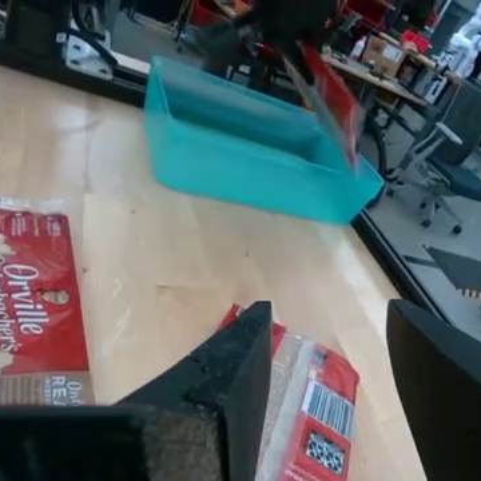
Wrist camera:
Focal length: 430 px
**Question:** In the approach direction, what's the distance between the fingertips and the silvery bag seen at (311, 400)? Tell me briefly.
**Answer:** Around 11.4 cm to go.

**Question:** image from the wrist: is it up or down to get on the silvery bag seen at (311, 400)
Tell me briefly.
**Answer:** Needs to go down.

